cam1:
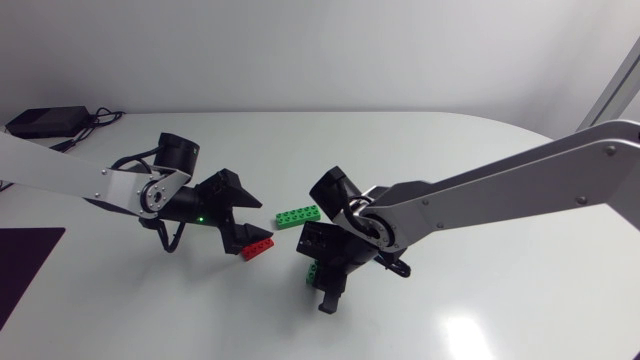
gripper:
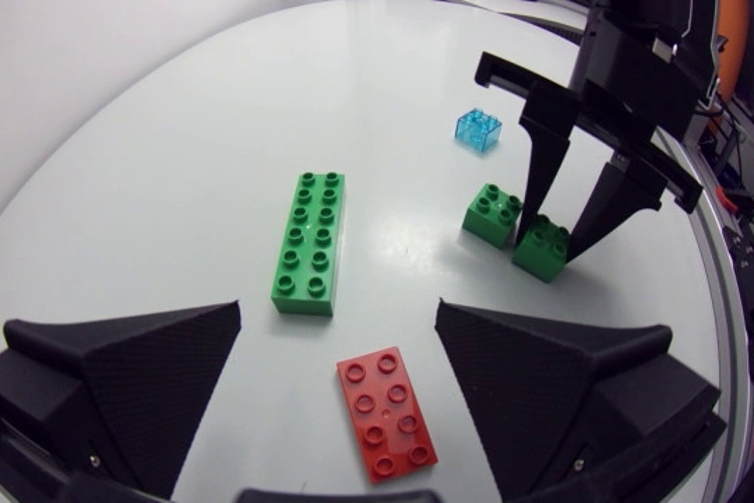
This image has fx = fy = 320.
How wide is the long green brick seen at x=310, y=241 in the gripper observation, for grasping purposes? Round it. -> ~3 cm
